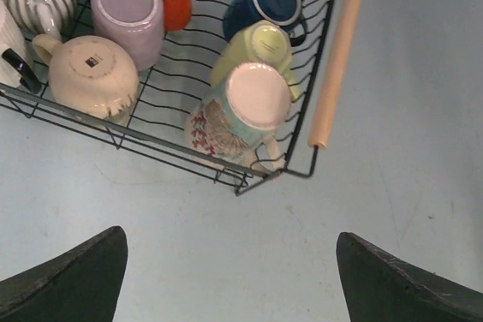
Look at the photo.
Prompt: Suppose the painted mug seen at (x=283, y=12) and the mauve cup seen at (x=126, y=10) switched positions. On which side of the mauve cup would the painted mug then be, left or right?
Response: left

Prompt: Would nudging the painted mug leftward in the camera's view give it more room from the mauve cup?
Response: no

